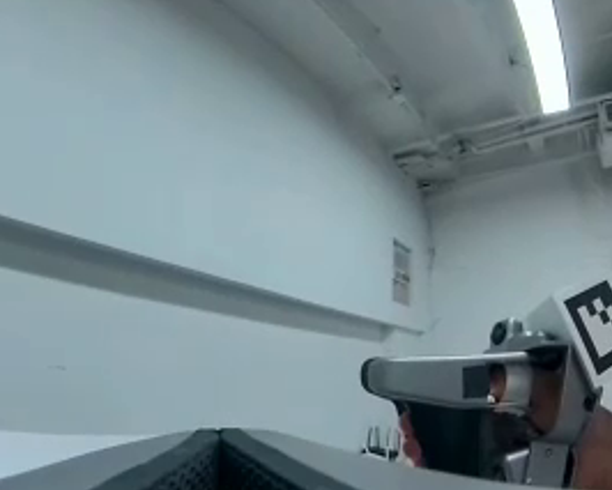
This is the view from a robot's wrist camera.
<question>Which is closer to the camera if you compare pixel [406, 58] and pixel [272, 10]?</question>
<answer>pixel [272, 10]</answer>
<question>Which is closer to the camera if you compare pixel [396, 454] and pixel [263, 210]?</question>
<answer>pixel [263, 210]</answer>
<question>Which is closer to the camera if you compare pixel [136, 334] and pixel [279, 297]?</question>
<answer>pixel [136, 334]</answer>
